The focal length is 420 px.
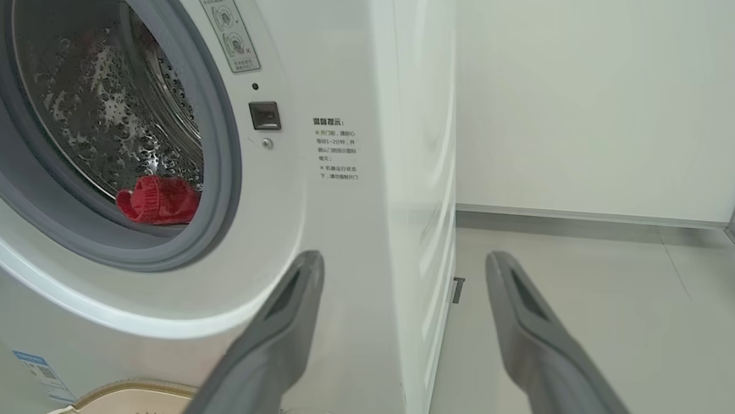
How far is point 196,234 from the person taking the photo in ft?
1.328

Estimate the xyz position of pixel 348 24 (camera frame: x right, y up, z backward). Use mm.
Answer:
(-12, 115, -276)

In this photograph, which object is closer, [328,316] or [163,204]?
[328,316]

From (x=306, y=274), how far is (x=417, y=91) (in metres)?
0.328

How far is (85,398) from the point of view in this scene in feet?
1.609

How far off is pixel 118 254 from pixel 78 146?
184 millimetres

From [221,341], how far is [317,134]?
26.5 centimetres

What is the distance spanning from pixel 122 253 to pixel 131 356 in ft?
0.493

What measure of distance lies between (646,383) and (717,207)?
18.59 inches

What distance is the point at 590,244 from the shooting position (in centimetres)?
97.3

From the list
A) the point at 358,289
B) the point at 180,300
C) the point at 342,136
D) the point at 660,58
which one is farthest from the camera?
the point at 660,58

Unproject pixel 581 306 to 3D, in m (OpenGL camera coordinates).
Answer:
(0.423, -0.196, -0.780)

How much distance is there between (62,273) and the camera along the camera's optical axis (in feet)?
1.616

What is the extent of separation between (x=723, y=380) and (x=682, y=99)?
0.521 m

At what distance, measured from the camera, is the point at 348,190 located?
1.060ft

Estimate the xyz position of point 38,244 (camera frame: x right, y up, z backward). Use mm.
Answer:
(-379, -43, -484)

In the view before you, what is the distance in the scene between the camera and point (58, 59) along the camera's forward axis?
0.507 m

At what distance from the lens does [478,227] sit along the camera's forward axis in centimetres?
108.9

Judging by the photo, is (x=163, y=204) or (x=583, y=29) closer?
(x=163, y=204)

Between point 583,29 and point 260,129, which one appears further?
point 583,29

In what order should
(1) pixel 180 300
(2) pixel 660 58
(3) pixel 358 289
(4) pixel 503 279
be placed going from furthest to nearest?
(2) pixel 660 58 → (1) pixel 180 300 → (3) pixel 358 289 → (4) pixel 503 279

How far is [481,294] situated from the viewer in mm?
843

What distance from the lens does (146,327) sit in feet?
1.561
